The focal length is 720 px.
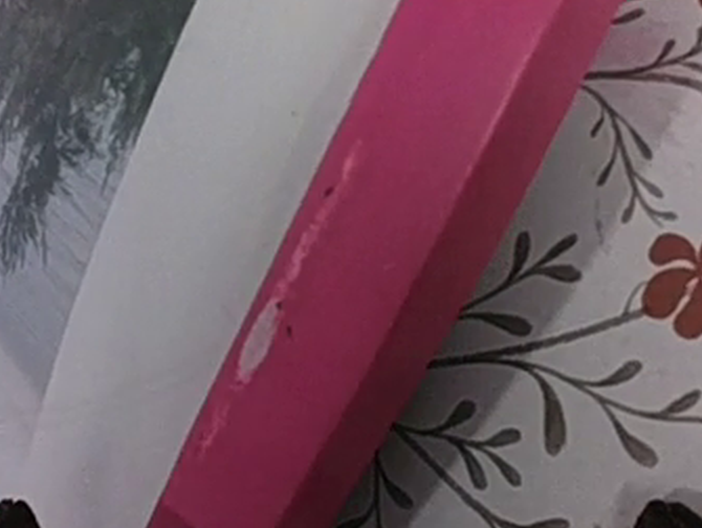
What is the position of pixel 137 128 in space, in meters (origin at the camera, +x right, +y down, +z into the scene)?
(-0.047, -0.029, 0.148)

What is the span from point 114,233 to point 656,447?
0.381 ft

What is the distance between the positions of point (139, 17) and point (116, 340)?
0.073 metres

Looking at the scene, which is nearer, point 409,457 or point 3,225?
point 409,457

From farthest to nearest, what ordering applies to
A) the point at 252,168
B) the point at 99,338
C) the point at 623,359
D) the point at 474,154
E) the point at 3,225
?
the point at 3,225 > the point at 99,338 > the point at 252,168 > the point at 623,359 > the point at 474,154

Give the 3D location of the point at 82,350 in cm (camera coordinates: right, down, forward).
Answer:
(-6.1, 2.1, 15.5)

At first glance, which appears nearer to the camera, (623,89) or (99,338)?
(623,89)

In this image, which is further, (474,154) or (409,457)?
(409,457)

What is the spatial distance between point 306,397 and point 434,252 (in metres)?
0.027

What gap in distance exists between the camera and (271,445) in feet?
0.326

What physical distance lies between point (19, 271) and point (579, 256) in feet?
0.444

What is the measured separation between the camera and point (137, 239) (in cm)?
14.7

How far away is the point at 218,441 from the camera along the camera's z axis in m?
0.105

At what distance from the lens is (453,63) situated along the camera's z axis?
84 mm

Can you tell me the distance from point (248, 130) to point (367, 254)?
52 mm

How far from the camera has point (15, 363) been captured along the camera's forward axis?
171 mm

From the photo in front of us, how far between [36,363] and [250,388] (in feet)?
0.298

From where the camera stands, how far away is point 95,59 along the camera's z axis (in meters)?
0.158

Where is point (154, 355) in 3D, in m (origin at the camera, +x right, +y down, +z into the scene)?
(-0.040, 0.019, 0.142)

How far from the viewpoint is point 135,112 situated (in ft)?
0.487

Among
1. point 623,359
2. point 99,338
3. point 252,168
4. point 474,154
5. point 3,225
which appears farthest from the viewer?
point 3,225

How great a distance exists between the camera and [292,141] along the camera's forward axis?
12.6 cm

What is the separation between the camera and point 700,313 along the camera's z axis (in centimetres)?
10.2
